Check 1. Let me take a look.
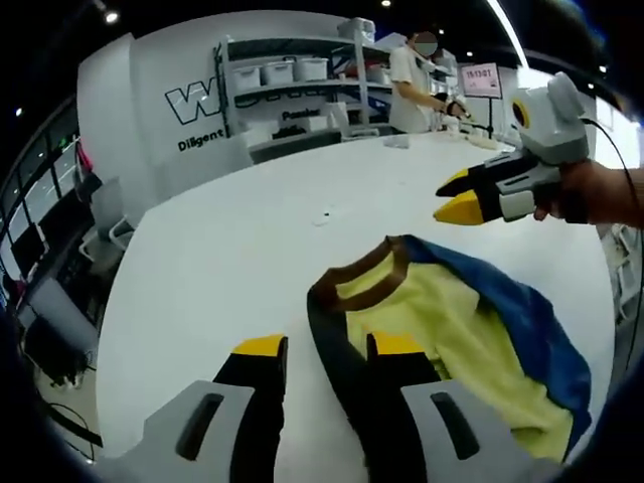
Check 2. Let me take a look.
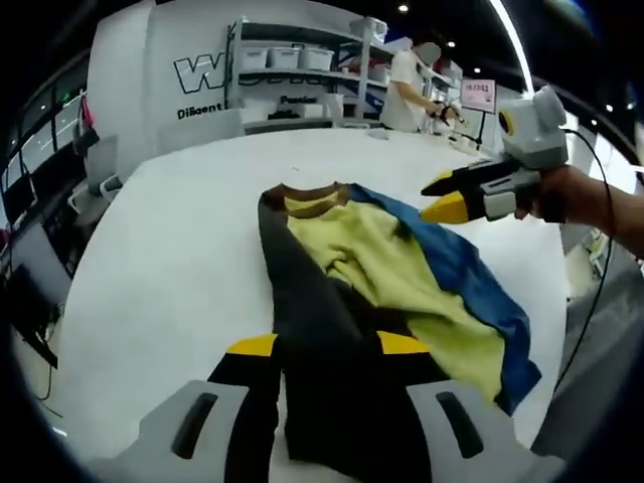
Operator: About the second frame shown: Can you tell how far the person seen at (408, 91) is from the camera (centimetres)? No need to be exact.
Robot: 111
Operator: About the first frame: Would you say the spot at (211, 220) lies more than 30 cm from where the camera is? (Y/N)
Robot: Y
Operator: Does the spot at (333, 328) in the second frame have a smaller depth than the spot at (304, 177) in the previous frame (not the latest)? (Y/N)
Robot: Y
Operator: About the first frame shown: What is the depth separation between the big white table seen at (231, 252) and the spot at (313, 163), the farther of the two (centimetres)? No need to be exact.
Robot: 39
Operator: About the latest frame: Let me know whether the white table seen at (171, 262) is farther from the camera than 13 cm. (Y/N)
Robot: Y
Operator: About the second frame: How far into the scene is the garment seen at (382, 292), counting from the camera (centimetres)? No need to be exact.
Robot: 16
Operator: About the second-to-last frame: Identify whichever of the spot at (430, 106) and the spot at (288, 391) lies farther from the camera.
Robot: spot at (430, 106)
